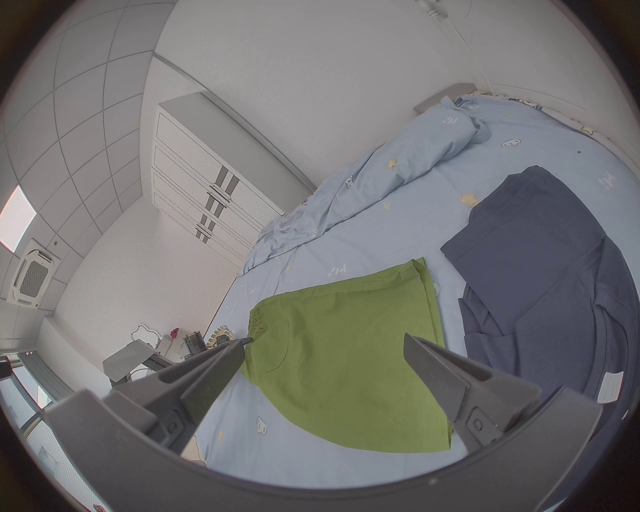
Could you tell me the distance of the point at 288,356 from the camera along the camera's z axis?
32.3cm

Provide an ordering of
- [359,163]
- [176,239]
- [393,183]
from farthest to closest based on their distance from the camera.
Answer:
1. [176,239]
2. [359,163]
3. [393,183]

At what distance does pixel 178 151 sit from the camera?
3.636ft

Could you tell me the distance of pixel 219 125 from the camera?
1.155 metres

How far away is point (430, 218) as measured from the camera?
0.309 m

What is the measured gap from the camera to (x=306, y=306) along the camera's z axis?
0.393 m

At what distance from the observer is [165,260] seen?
228.5 cm

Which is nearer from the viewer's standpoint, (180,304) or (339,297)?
(339,297)

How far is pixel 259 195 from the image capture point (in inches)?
52.31

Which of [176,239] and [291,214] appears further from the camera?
[176,239]

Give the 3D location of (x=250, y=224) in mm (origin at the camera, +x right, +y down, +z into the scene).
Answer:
(-690, -323, 1642)

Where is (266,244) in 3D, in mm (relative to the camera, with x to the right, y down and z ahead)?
(-313, -76, 995)

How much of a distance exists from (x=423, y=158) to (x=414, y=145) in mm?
55

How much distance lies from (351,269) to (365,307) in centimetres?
12.7

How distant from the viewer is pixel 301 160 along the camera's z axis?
4.966ft

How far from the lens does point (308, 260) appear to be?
59.6 cm

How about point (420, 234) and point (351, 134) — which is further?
point (351, 134)

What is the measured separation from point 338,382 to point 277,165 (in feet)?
5.697

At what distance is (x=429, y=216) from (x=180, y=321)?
3683mm

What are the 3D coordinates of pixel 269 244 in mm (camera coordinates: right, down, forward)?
(-280, -70, 959)

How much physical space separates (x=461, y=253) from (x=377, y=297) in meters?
0.153

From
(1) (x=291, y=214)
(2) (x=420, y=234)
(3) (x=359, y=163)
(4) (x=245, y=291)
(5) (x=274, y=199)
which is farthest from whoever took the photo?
(5) (x=274, y=199)

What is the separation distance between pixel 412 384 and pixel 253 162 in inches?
64.92
